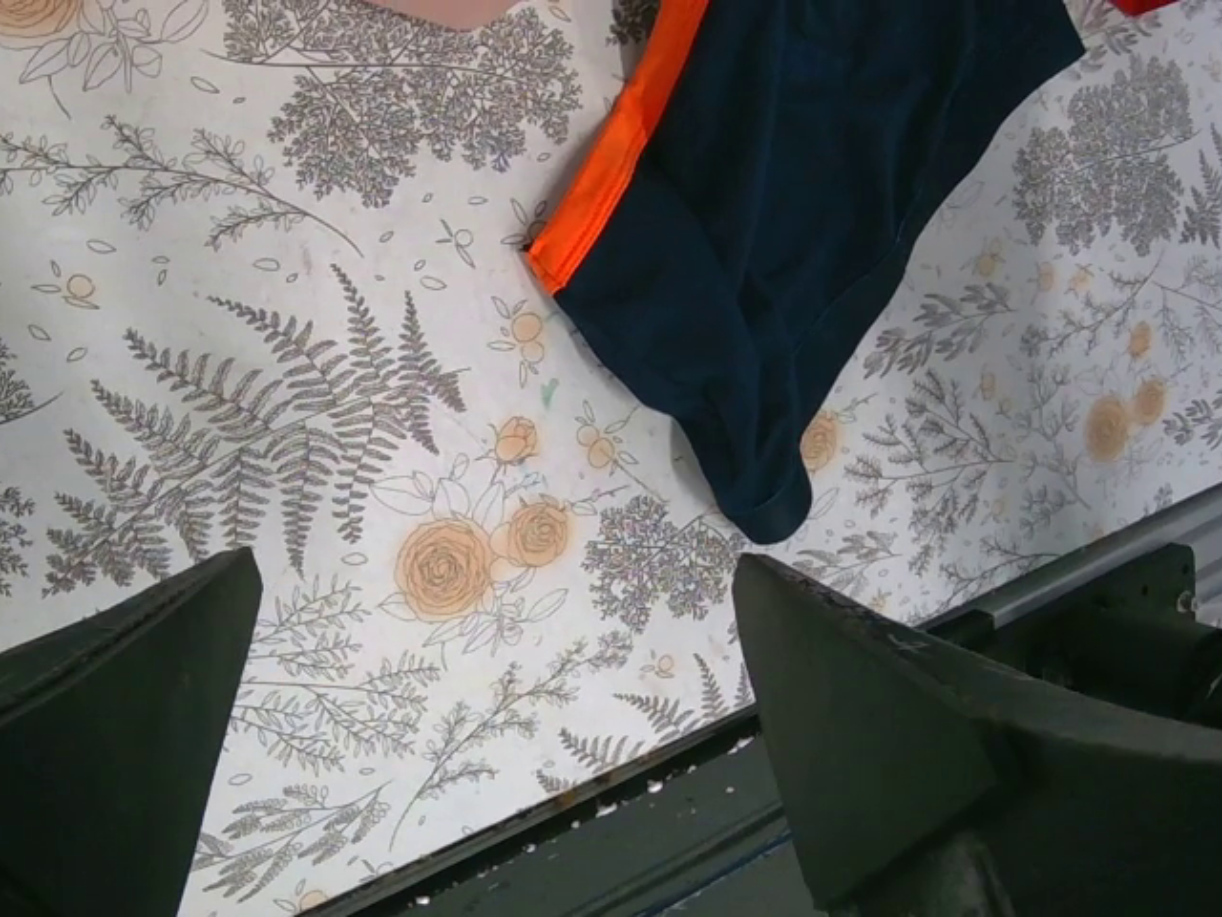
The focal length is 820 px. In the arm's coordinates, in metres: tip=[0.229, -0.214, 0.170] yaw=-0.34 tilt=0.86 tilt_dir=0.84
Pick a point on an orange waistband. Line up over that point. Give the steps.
Orange waistband: at (556, 253)
Where the gripper would land: (314, 477)
Gap right in the image ≈ 0.088 m
Gap up in the image ≈ 0.082 m
Image right, in the arm's axes = (cos(yaw), sin(yaw)) = (cos(-0.34), sin(-0.34)) = (0.943, -0.333)
Image up, in the arm's axes = (-sin(yaw), cos(yaw)) = (0.333, 0.943)
Move = gap right × image right + gap up × image up = 0.088 × (0.943, -0.333) + 0.082 × (0.333, 0.943) = (0.110, 0.048) m
Goal = tip + move = (0.229, -0.214) + (0.110, 0.048) = (0.339, -0.166) m
Length of the move = √(0.110² + 0.048²) = 0.120 m
Lined up already (within 0.02 m)? 0.120 ≥ 0.02, so no
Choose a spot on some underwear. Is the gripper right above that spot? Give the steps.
Underwear: at (810, 113)
Where the gripper would land: (314, 477)
Gap right in the image ≈ 0.205 m
Gap up in the image ≈ 0.147 m
Image right, in the arm's axes = (cos(yaw), sin(yaw)) = (cos(-0.34), sin(-0.34)) = (0.943, -0.333)
Image up, in the arm's axes = (-sin(yaw), cos(yaw)) = (0.333, 0.943)
Move = gap right × image right + gap up × image up = 0.205 × (0.943, -0.333) + 0.147 × (0.333, 0.943) = (0.242, 0.070) m
Goal = tip + move = (0.229, -0.214) + (0.242, 0.070) = (0.471, -0.144) m
Length of the move = √(0.242² + 0.070²) = 0.252 m
Lined up (within 0.02 m)? 0.252 ≥ 0.02, so no
